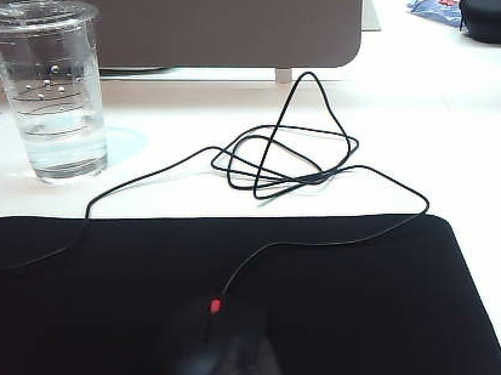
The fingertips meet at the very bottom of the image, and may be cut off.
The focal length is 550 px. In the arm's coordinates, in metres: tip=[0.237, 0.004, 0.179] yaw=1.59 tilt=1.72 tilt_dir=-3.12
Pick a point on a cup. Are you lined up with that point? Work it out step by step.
Cup: at (39, 40)
Where the gripper would land, going straight down: below the image
Offset right in the image ≈ -0.205 m
Offset up in the image ≈ 0.353 m
Image right, in the arm's axes = (cos(yaw), sin(yaw)) = (cos(1.59), sin(1.59)) = (-0.019, 1.000)
Image up, in the arm's axes = (-sin(yaw), cos(yaw)) = (-1.000, -0.019)
Move = offset right * image right + offset up * image up = -0.205 * (-0.019, 1.000) + 0.353 * (-1.000, -0.019) = (-0.349, -0.212) m
Goal = tip + move = (0.237, 0.004) + (-0.349, -0.212) = (-0.112, -0.208) m
Length of the move = sqrt((-0.349)^2 + (-0.212)^2) = 0.408 m
Lined up (within 0.02 m)? 0.408 >= 0.02, so no
